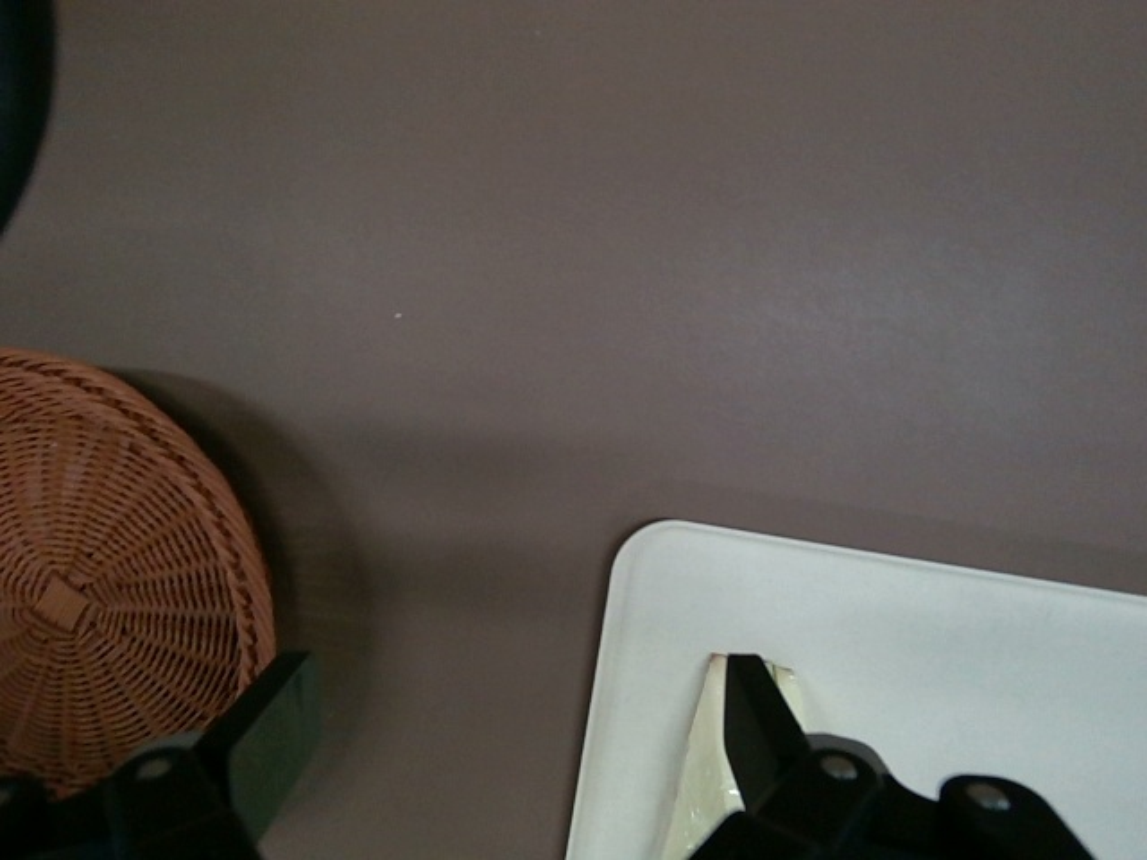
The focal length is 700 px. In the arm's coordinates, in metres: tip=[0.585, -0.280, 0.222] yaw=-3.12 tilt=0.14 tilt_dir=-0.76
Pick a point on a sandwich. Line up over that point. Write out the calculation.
Sandwich: pixel (708, 762)
Spot straight below the gripper: (595, 507)
Error right in the image ~ 0.062 m
Error up in the image ~ -0.143 m
Image right, in the arm's axes = (cos(yaw), sin(yaw)) = (cos(-3.12), sin(-3.12)) = (-1.000, -0.022)
Image up, in the arm's axes = (-sin(yaw), cos(yaw)) = (0.022, -1.000)
Move = error right * image right + error up * image up = 0.062 * (-1.000, -0.022) + (-0.143) * (0.022, -1.000) = (-0.065, 0.142) m
Target = tip + move = (0.585, -0.280) + (-0.065, 0.142) = (0.520, -0.138) m
Distance to move = sqrt((-0.065)**2 + 0.142**2) = 0.156 m
Lined up before moving (within 0.02 m)? 0.156 >= 0.02, so no
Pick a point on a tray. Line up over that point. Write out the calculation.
Tray: pixel (932, 665)
Spot straight below the gripper: (595, 507)
Error right in the image ~ 0.181 m
Error up in the image ~ -0.085 m
Image right, in the arm's axes = (cos(yaw), sin(yaw)) = (cos(-3.12), sin(-3.12)) = (-1.000, -0.022)
Image up, in the arm's axes = (-sin(yaw), cos(yaw)) = (0.022, -1.000)
Move = error right * image right + error up * image up = 0.181 * (-1.000, -0.022) + (-0.085) * (0.022, -1.000) = (-0.183, 0.081) m
Target = tip + move = (0.585, -0.280) + (-0.183, 0.081) = (0.402, -0.199) m
Distance to move = sqrt((-0.183)**2 + 0.081**2) = 0.200 m
Lined up before moving (within 0.02 m)? 0.200 >= 0.02, so no
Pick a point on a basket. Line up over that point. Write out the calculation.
Basket: pixel (117, 574)
Spot straight below the gripper: (595, 507)
Error right in the image ~ -0.274 m
Error up in the image ~ -0.037 m
Image right, in the arm's axes = (cos(yaw), sin(yaw)) = (cos(-3.12), sin(-3.12)) = (-1.000, -0.022)
Image up, in the arm's axes = (-sin(yaw), cos(yaw)) = (0.022, -1.000)
Move = error right * image right + error up * image up = -0.274 * (-1.000, -0.022) + (-0.037) * (0.022, -1.000) = (0.273, 0.043) m
Target = tip + move = (0.585, -0.280) + (0.273, 0.043) = (0.858, -0.237) m
Distance to move = sqrt(0.273**2 + 0.043**2) = 0.276 m
Lined up before moving (within 0.02 m)? 0.276 >= 0.02, so no
